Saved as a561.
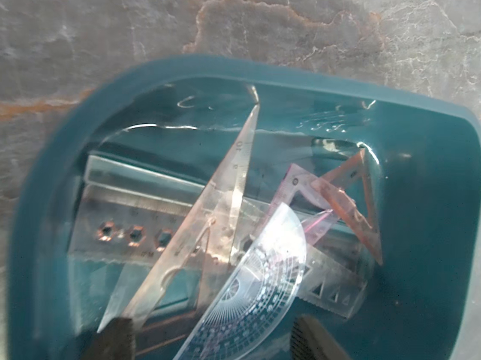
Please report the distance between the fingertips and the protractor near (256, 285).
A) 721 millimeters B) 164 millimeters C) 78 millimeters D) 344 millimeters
C)
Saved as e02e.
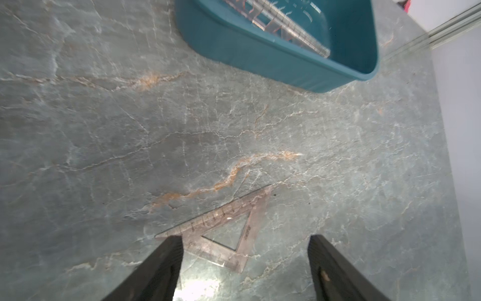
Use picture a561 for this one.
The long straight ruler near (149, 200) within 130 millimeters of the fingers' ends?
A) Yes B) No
A)
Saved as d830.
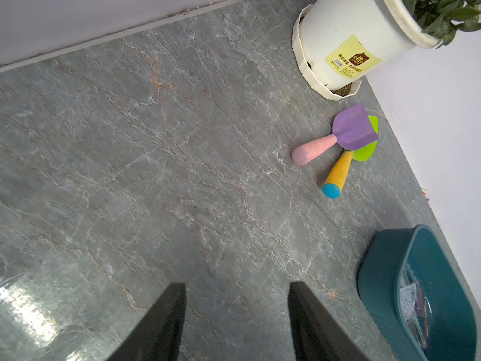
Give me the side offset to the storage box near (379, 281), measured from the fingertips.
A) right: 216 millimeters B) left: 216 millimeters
A)
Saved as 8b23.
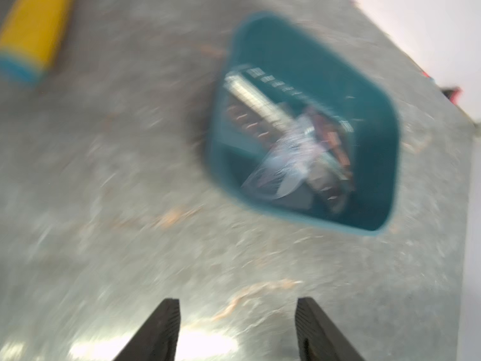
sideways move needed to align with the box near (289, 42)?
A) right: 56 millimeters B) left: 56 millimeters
A)
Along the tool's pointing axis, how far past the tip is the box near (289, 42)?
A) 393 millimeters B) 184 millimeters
B)
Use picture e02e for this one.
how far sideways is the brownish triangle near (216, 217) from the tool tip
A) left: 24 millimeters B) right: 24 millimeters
A)
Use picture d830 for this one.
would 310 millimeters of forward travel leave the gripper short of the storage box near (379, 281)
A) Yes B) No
B)
